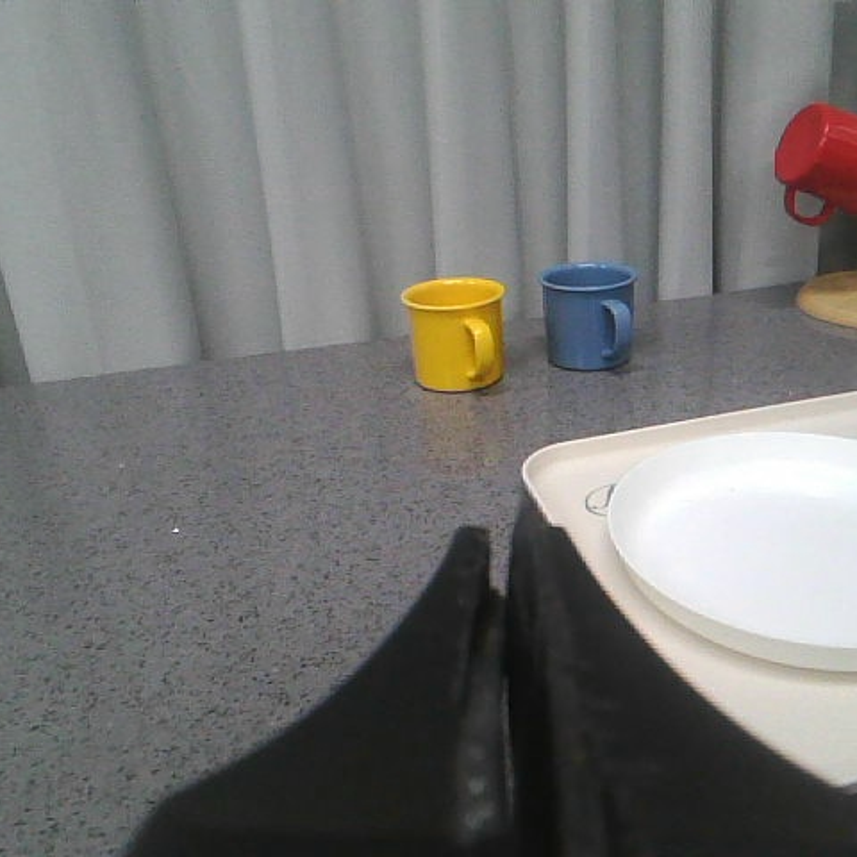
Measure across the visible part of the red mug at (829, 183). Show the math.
Real size ≈ 8.7 cm
Opposite edges: (818, 224), (850, 114)
Size in the image = √((850 − 818)² + (224 − 114)²) = 115 px
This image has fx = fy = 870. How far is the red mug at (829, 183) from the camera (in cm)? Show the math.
Distance = focal length × real size ÷ size in the image = 870 × 8.7 ÷ 115 = 65.8 cm
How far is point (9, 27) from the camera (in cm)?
61.6
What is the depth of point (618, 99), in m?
0.75
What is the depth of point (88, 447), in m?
0.59
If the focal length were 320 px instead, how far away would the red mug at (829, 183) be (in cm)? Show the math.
Distance = focal length × real size ÷ size in the image = 320 × 8.7 ÷ 115 = 24.2 cm
